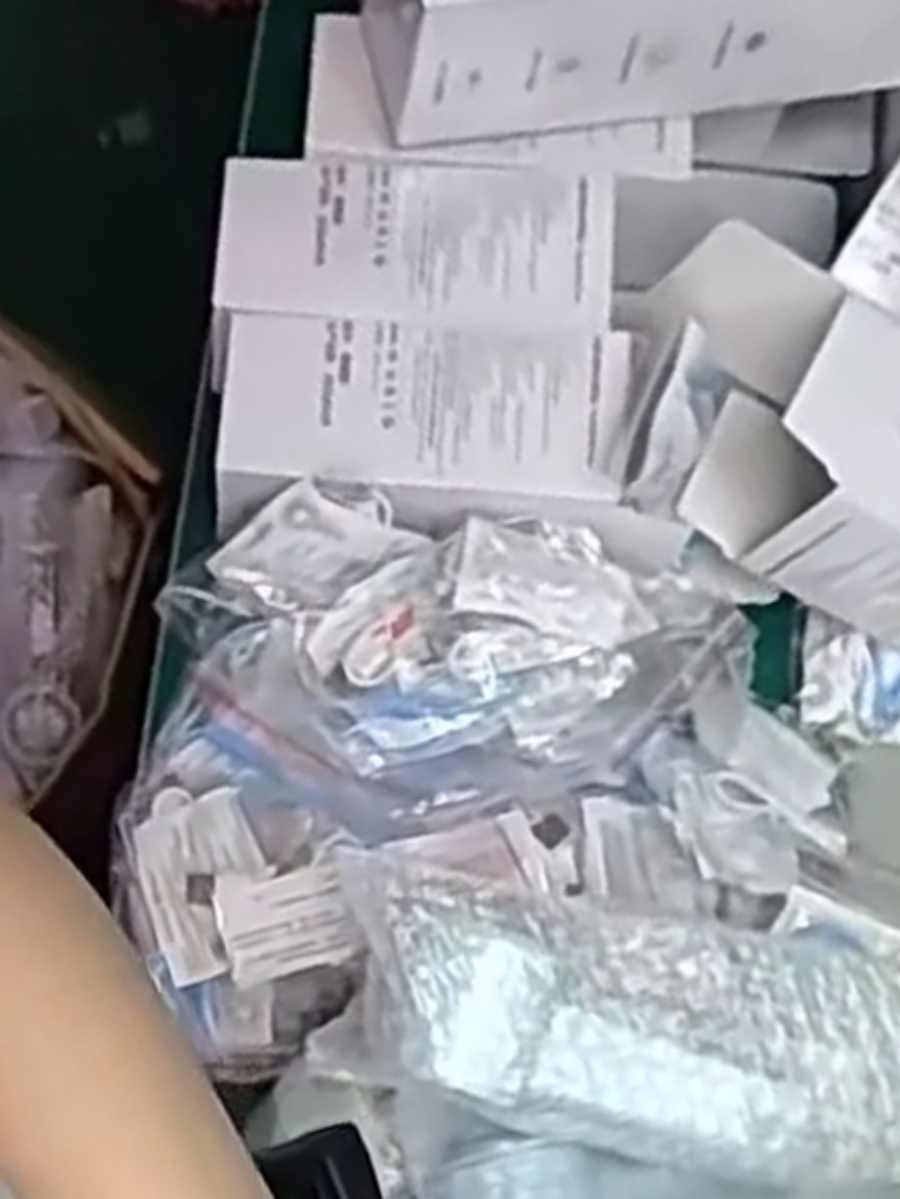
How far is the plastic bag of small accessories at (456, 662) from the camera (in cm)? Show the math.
Edge pixels: (165, 596), (699, 688)
Real span ≈ 22.3 cm
Span in pixels = √((699 − 165)² + (688 − 596)²) = 542 px
Focal length ≈ 1530 px
Depth = focal length × real span ÷ span in pixels = 1530 × 22.3 ÷ 542 = 63.0 cm
